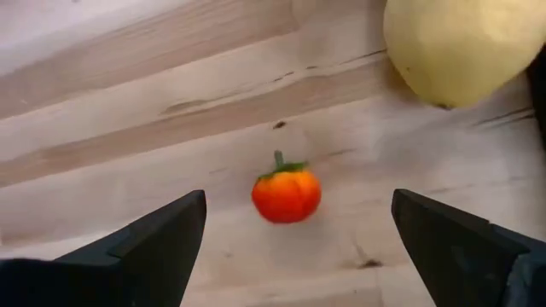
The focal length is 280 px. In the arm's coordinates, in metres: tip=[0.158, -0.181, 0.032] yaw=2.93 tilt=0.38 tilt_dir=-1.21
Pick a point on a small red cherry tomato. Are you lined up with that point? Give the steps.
Small red cherry tomato: pixel (287, 194)
Where the gripper would land: (310, 192)
Error right in the picture ≈ -0.010 m
Error up in the picture ≈ 0.000 m
Picture right, in the arm's axes = (cos(yaw), sin(yaw)) = (cos(2.93), sin(2.93)) = (-0.978, 0.210)
Picture up, in the arm's axes = (-sin(yaw), cos(yaw)) = (-0.210, -0.978)
Move = error right × picture right + error up × picture up = -0.010 × (-0.978, 0.210) + 0.000 × (-0.210, -0.978) = (0.010, -0.002) m
Goal = tip + move = (0.158, -0.181) + (0.010, -0.002) = (0.168, -0.183) m
Length of the move = √(0.010² + (-0.002)²) = 0.010 m
Lined up (within 0.02 m)? 0.010 < 0.02, so yes
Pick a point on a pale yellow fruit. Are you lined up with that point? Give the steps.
Pale yellow fruit: pixel (461, 46)
Where the gripper would land: (310, 192)
Error right in the picture ≈ 0.053 m
Error up in the picture ≈ 0.056 m
Picture right, in the arm's axes = (cos(yaw), sin(yaw)) = (cos(2.93), sin(2.93)) = (-0.978, 0.210)
Picture up, in the arm's axes = (-sin(yaw), cos(yaw)) = (-0.210, -0.978)
Move = error right × picture right + error up × picture up = 0.053 × (-0.978, 0.210) + 0.056 × (-0.210, -0.978) = (-0.064, -0.044) m
Goal = tip + move = (0.158, -0.181) + (-0.064, -0.044) = (0.094, -0.225) m
Length of the move = √((-0.064)² + (-0.044)²) = 0.078 m
Lined up (within 0.02 m)? 0.078 ≥ 0.02, so no
